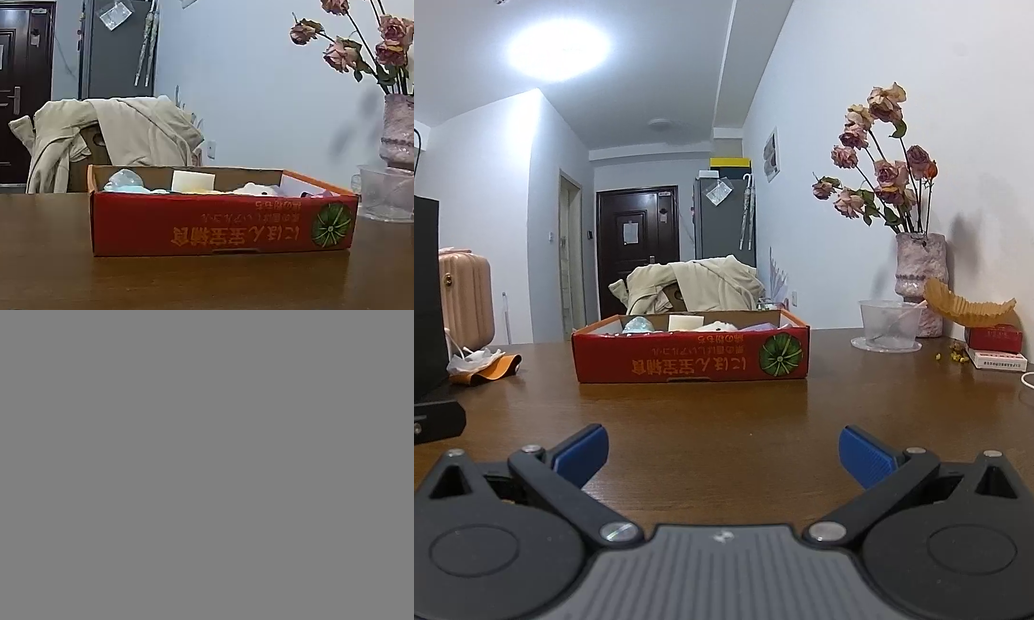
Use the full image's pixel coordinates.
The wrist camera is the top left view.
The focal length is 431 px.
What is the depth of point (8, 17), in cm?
424.9
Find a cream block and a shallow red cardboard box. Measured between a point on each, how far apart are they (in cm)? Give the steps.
Cream block: at (192, 180), depth ~ 59.3 cm
Shallow red cardboard box: at (222, 223), depth ~ 47.5 cm
Difference across the image ~ 6.2 cm
Depth difference = 59.3 - 47.5 = 11.8 cm
Total distance = sqrt(difference across the image**2 + depth difference**2) = sqrt(6.2**2 + 11.8**2) = 13.3 cm
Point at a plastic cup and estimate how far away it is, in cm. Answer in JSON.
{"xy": [389, 199], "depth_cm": 69.3}
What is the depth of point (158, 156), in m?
1.317
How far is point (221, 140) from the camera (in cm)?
204.3
